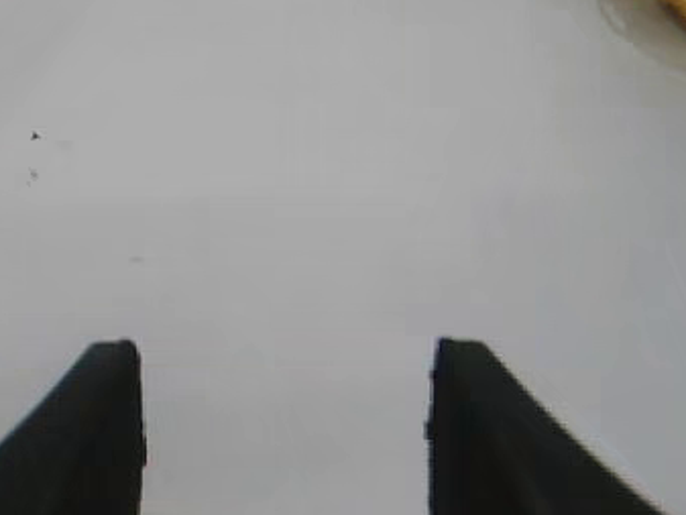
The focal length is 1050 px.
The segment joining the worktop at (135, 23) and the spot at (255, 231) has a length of 12.8 cm.
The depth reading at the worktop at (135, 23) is 46.8 cm.
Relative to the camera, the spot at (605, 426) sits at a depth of 36.9 cm.
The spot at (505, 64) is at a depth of 45.5 cm.
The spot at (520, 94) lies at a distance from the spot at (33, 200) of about 20.6 cm.
